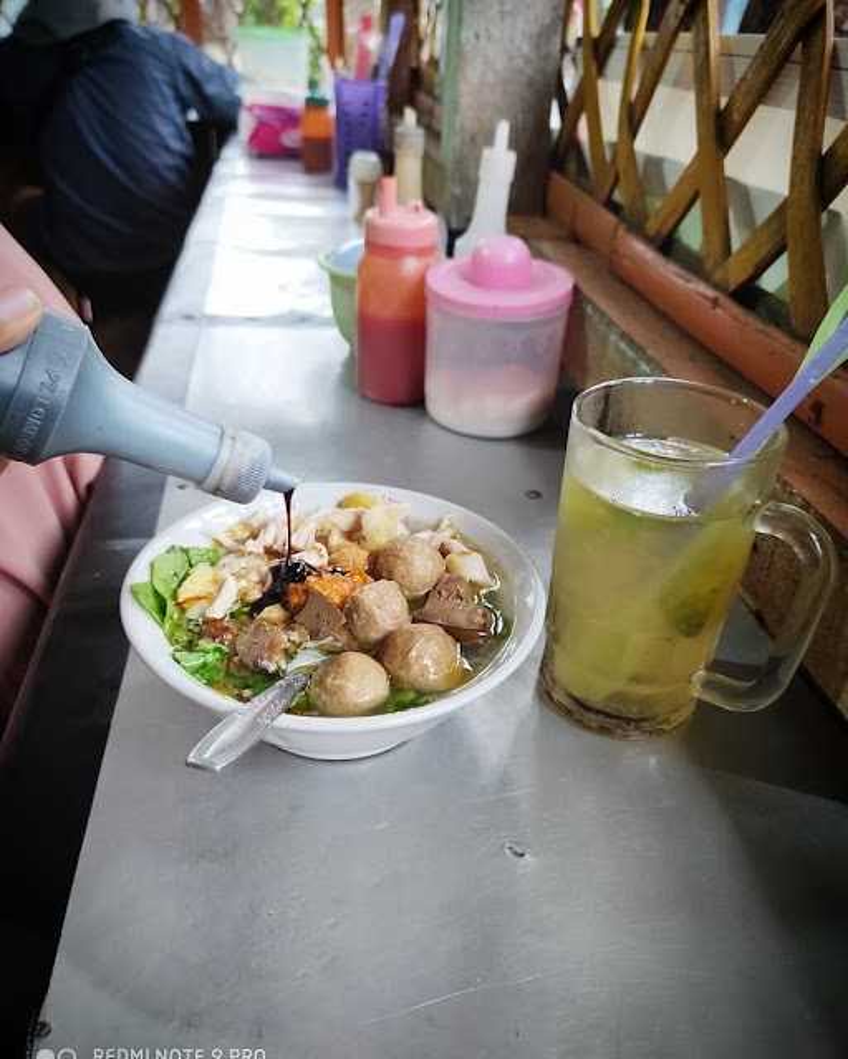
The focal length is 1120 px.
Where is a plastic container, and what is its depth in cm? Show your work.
Position in the image: (393, 298)
Endpoints: (388, 402), (393, 177)
Apparent size = √((393 - 388)² + (402 - 177)²) = 225 px
Actual size ≈ 15.4 cm
Depth = focal length × actual size / apparent size = 1120 × 15.4 / 225 = 76.7 cm
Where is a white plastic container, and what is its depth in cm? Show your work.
Position in the image: (494, 340)
Endpoints: (481, 436), (509, 235)
Apparent size = √((509 - 481)² + (436 - 235)²) = 203 px
Actual size ≈ 13.4 cm
Depth = focal length × actual size / apparent size = 1120 × 13.4 / 203 = 73.9 cm
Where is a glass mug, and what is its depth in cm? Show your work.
Position in the image: (664, 556)
Endpoints: (651, 732), (681, 381)
Apparent size = √((681 - 651)² + (732 - 381)²) = 352 px
Actual size ≈ 16.4 cm
Depth = focal length × actual size / apparent size = 1120 × 16.4 / 352 = 52.2 cm
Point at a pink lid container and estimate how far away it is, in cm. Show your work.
Position in the image: (501, 283)
Endpoints: (428, 282), (573, 285)
Apparent size = √((573 - 428)² + (285 - 282)²) = 145 px
Actual size ≈ 9.4 cm
Depth = focal length × actual size / apparent size = 1120 × 9.4 / 145 = 72.6 cm
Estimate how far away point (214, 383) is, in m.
0.845
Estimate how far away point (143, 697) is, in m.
0.560
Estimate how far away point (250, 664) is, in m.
0.524
